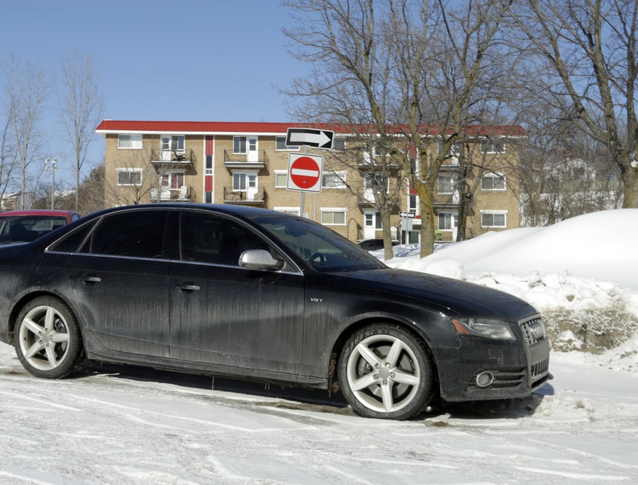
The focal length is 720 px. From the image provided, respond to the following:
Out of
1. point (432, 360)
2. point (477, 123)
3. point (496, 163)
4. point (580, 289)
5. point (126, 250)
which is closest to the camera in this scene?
point (432, 360)

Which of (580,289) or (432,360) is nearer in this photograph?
(432,360)

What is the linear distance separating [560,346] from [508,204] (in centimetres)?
5023

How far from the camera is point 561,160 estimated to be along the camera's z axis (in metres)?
27.9

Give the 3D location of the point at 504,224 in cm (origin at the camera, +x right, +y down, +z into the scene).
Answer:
(1460, -141, 5662)

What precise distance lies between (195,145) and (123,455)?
5647 cm

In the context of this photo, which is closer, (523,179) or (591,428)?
(591,428)

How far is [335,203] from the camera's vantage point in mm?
58438

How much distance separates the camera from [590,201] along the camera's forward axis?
3884 centimetres

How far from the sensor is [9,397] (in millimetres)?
5133

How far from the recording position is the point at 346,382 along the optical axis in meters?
5.00

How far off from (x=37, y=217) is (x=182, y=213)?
7.70m

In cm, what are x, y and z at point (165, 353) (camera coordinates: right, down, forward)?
(-119, 87, 557)

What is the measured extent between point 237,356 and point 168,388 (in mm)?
872

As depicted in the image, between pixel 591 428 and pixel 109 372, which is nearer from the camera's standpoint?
pixel 591 428

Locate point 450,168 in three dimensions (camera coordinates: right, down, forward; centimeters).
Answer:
(621, -350, 3400)

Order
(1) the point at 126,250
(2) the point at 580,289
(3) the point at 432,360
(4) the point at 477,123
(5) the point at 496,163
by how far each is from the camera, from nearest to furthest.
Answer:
(3) the point at 432,360, (1) the point at 126,250, (2) the point at 580,289, (4) the point at 477,123, (5) the point at 496,163

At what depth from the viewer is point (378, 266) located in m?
6.03

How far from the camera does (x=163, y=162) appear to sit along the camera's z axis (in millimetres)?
50500

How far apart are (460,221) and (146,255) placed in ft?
112

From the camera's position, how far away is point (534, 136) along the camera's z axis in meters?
23.6

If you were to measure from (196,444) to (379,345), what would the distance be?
1517 millimetres

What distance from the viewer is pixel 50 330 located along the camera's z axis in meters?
6.02
